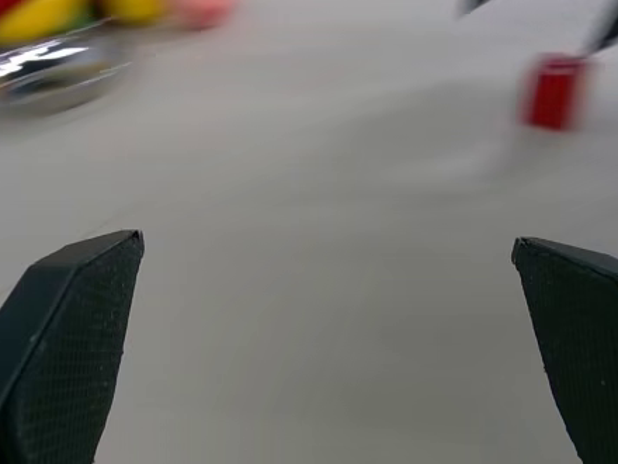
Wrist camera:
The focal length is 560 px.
The camera sees the spot at pixel [579, 381] at a depth of 82 mm.
Measured from the camera, the spot at pixel [617, 21] is 349 mm away.
The range from the camera to the spot at pixel [37, 377] is 61 mm.
Along the camera's viewing axis, the red cube located at [555, 93] is 353 mm out.
